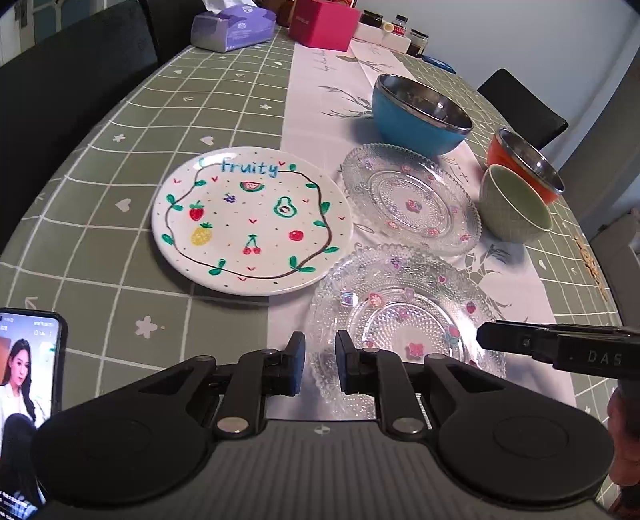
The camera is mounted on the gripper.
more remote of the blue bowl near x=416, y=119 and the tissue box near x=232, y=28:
the tissue box
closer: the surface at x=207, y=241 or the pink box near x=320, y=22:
the surface at x=207, y=241
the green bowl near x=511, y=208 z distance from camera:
243 mm
